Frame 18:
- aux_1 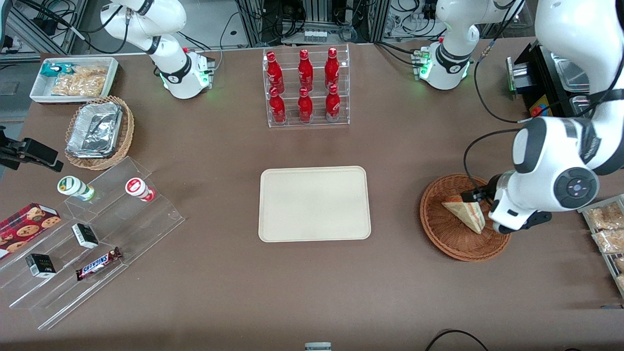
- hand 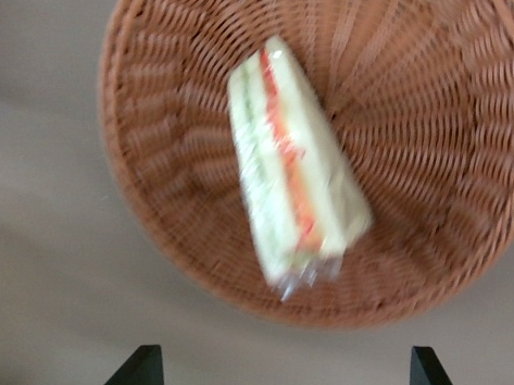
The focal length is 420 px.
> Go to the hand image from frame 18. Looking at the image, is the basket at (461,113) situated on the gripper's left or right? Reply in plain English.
For alignment with the basket at (461,113), the direction of travel is right.
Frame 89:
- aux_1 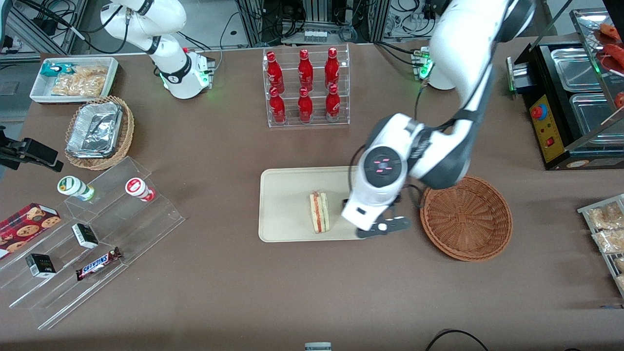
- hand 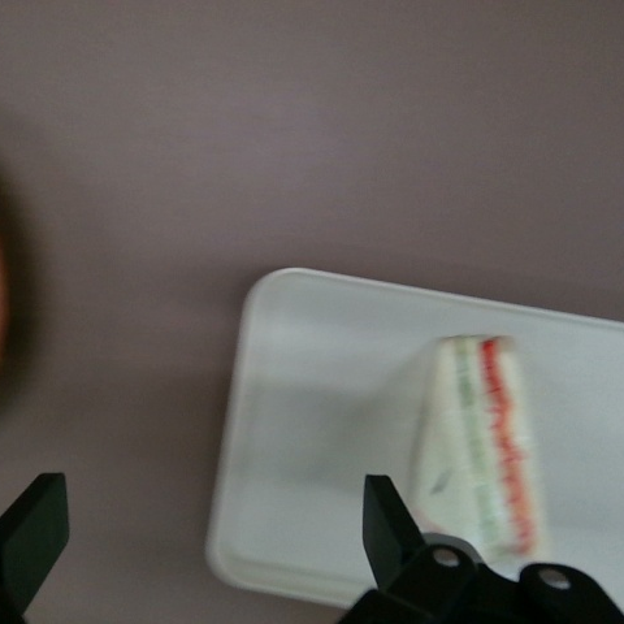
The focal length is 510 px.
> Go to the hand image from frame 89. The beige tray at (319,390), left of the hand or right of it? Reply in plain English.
The beige tray at (319,390) lies to the gripper's right.
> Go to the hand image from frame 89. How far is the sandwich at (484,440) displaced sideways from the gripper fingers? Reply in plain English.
With respect to the gripper tips, the lateral displacement of the sandwich at (484,440) is 0.162 m to the right.
